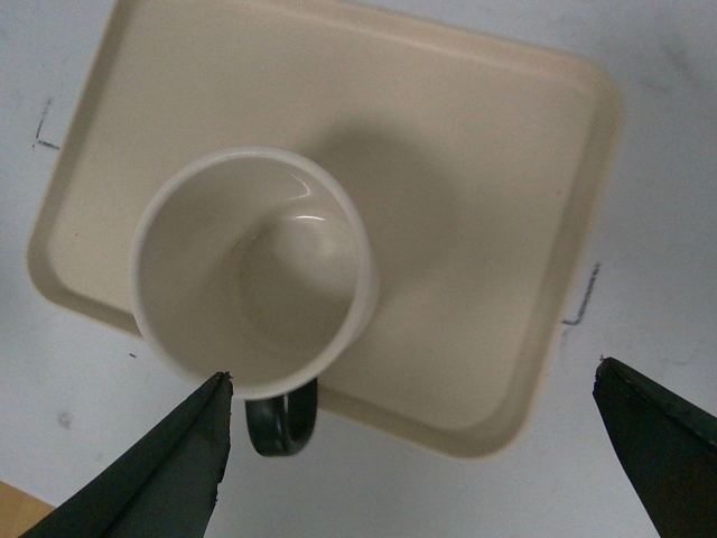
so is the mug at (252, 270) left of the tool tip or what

Yes.

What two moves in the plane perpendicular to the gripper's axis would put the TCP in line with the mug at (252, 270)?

7.0 cm left, then 5.7 cm down.

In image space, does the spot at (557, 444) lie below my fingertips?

Yes.

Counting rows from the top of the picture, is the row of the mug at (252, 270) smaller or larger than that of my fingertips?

Smaller.

